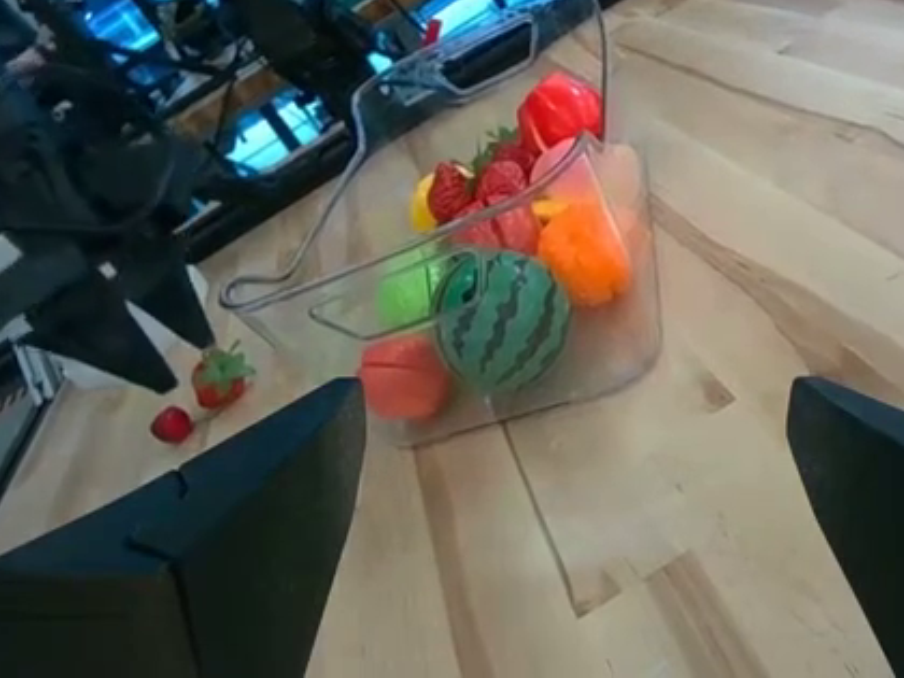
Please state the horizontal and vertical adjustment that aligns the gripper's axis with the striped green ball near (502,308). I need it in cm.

left by 2.3; down by 5.2

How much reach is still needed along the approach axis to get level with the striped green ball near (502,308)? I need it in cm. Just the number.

17.1

